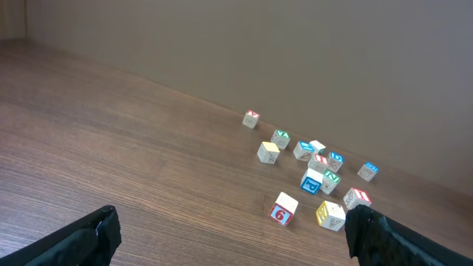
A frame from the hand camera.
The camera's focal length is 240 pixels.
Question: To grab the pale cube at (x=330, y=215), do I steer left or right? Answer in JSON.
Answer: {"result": "right"}

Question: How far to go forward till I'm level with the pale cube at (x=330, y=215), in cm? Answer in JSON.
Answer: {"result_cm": 19.6}

